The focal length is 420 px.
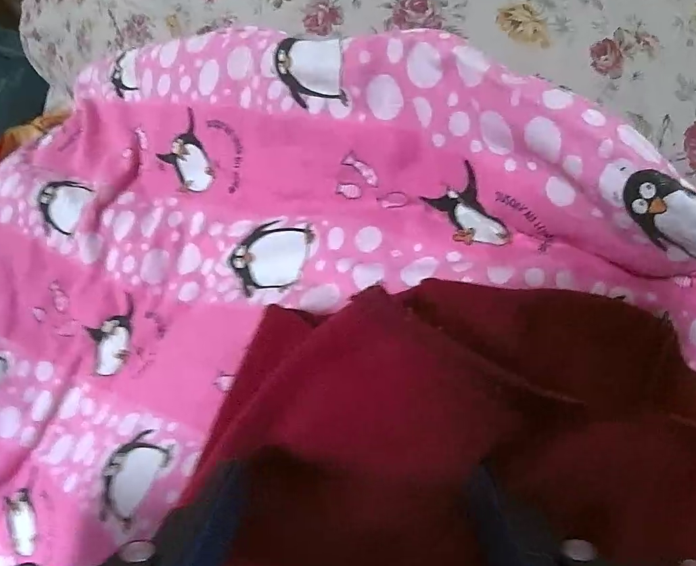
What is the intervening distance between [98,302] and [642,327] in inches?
12.36

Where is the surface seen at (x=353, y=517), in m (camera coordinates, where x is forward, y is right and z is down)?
(0.110, 0.002, 0.069)

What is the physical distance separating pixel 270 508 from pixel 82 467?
152 mm

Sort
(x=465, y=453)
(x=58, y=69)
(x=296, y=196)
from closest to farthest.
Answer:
(x=465, y=453) < (x=296, y=196) < (x=58, y=69)

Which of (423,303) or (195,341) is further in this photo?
(195,341)

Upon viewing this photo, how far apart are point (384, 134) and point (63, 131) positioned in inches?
11.18

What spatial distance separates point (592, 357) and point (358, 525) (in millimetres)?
100

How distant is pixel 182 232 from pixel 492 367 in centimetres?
21.7

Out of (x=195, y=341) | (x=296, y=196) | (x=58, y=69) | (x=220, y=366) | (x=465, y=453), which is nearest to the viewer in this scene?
(x=465, y=453)

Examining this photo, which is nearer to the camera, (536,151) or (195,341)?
(536,151)

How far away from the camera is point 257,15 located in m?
0.244

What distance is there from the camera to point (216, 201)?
0.868 feet

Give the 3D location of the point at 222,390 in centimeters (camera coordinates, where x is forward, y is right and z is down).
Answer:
(18.4, -5.9, 4.9)

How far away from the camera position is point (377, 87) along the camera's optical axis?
19.1 cm

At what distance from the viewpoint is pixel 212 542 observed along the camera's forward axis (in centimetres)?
7.6

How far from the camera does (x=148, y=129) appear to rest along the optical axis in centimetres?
27.8

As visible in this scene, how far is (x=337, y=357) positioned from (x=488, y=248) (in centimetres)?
10.4

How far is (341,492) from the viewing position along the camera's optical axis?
11.5 cm

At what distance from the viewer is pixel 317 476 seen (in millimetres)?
120

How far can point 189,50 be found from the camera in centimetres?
24.4

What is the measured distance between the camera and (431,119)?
186mm

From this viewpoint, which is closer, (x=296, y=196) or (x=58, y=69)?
(x=296, y=196)

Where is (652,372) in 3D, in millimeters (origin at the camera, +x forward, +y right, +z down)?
(128, 118, 28)
